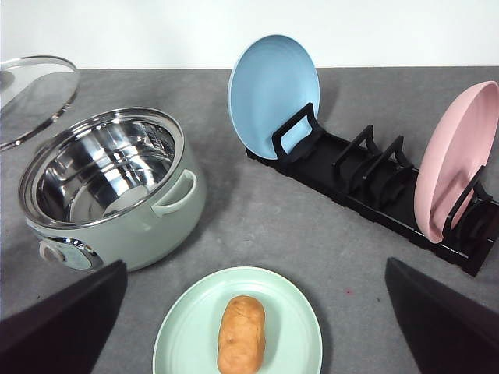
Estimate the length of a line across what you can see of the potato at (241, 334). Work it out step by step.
True size ≈ 5.1 cm
Opposite edges: (219, 334), (264, 334)
Size in pixels = 264 − 219 = 45 px
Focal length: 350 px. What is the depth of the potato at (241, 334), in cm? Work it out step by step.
Distance from the camera = focal length × true size ÷ size in pixels = 350 × 5.1 ÷ 45 = 39.7 cm
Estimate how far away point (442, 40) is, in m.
0.71
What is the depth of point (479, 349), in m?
0.07
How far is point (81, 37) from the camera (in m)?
0.93
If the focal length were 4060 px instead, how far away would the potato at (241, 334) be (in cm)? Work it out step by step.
Distance from the camera = focal length × true size ÷ size in pixels = 4060 × 5.1 ÷ 45 = 460.1 cm
